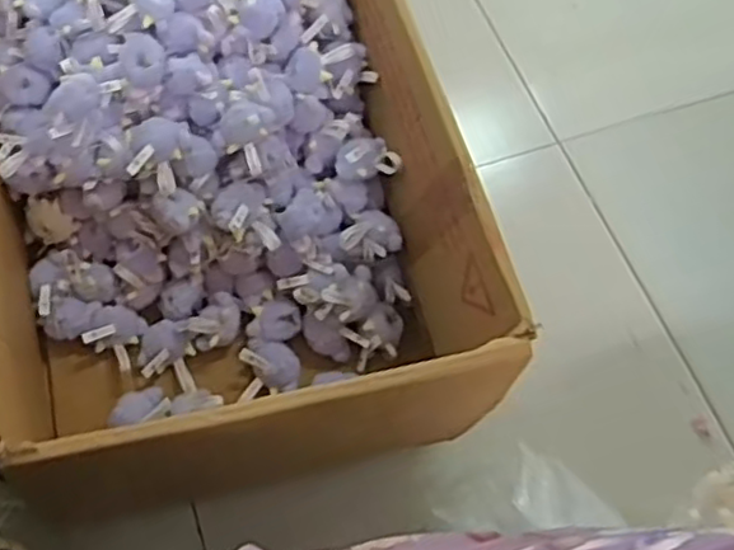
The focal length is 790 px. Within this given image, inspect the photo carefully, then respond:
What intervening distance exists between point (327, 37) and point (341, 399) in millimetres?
443

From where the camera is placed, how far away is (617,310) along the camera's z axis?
3.489ft

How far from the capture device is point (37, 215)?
88.0 cm

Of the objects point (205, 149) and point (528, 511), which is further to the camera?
point (205, 149)

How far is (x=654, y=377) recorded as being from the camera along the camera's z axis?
104.3 cm

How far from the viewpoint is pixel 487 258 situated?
2.486ft

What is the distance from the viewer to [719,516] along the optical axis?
83.0cm

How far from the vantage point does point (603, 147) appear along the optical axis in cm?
108.8

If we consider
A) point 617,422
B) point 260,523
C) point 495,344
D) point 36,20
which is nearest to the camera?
point 495,344

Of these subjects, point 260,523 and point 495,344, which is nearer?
point 495,344

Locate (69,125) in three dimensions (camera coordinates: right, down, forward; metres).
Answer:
(-0.312, -0.156, 0.778)

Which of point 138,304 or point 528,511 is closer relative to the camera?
point 528,511

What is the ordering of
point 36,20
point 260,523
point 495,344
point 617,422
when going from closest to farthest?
point 495,344 < point 36,20 < point 260,523 < point 617,422

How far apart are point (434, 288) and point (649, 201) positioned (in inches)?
14.98

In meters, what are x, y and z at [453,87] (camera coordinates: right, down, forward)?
(0.127, -0.286, 1.211)

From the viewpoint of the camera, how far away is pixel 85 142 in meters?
0.807

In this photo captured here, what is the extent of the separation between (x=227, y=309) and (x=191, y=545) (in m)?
0.255

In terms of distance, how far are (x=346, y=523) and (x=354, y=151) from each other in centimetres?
42.4

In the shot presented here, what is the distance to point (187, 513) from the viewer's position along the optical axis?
34.97 inches

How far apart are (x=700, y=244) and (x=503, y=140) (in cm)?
27.7

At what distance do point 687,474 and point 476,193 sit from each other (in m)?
0.470

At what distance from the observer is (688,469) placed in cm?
102.7

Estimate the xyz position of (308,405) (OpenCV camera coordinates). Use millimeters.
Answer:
(-52, 107, 682)
